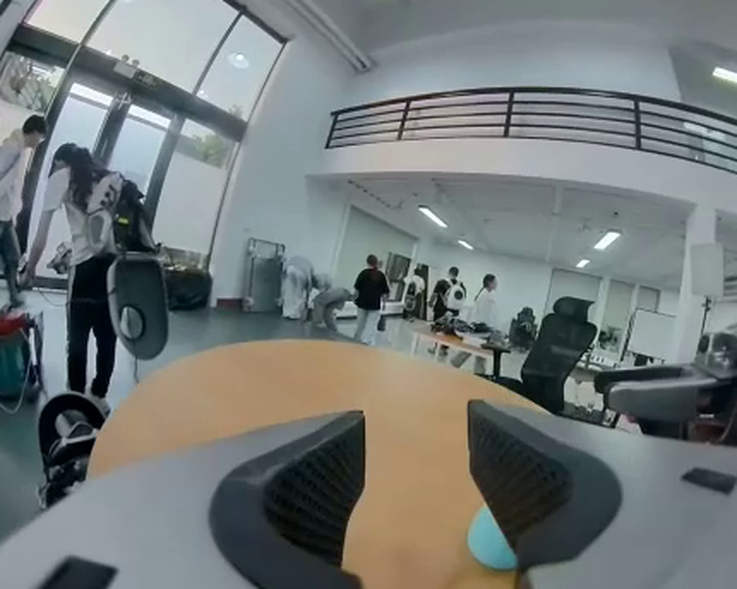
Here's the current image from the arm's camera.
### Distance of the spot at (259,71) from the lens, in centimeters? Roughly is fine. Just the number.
296

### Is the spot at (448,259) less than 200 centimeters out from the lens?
no

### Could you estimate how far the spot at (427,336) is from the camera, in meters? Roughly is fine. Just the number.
2.65

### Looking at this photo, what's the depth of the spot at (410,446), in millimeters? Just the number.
406

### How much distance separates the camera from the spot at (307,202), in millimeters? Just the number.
4075

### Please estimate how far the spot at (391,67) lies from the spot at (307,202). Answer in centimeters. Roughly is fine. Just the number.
261

